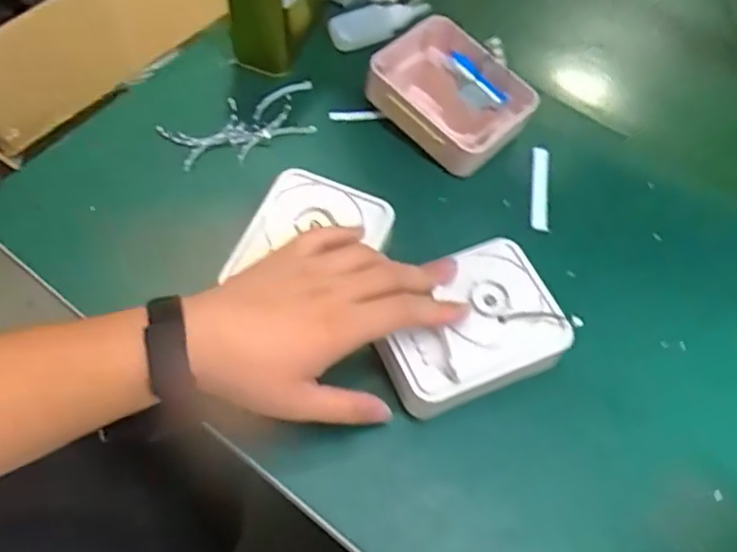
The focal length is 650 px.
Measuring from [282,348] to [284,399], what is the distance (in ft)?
0.113

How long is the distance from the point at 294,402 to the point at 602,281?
0.907 ft

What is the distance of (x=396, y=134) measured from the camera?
593mm

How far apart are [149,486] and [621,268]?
44.4 cm

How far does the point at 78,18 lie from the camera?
1122mm

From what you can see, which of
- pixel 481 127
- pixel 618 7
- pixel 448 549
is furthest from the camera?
pixel 618 7

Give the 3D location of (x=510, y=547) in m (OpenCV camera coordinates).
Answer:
(0.093, 0.178, 0.430)

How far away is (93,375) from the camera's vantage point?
37.8 cm

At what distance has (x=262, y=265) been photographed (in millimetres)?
439

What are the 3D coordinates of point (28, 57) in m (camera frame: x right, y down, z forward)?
(-0.610, -0.393, 1.150)

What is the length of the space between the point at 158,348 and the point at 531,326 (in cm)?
25.5

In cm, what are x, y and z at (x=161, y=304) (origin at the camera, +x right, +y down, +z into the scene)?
(-12.8, 1.8, 39.8)

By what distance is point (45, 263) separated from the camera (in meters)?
0.597

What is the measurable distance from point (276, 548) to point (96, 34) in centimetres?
98.1

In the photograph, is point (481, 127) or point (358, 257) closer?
point (358, 257)

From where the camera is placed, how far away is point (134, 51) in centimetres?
122.2

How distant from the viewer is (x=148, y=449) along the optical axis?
57.1 centimetres

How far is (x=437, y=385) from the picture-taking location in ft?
1.449

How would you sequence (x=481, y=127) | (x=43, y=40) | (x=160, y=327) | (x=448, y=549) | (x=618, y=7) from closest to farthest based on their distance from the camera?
1. (x=160, y=327)
2. (x=448, y=549)
3. (x=481, y=127)
4. (x=618, y=7)
5. (x=43, y=40)

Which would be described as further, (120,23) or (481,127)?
(120,23)

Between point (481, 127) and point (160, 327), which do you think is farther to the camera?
point (481, 127)

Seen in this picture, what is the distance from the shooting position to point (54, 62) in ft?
3.841

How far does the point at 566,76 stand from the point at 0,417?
0.882m
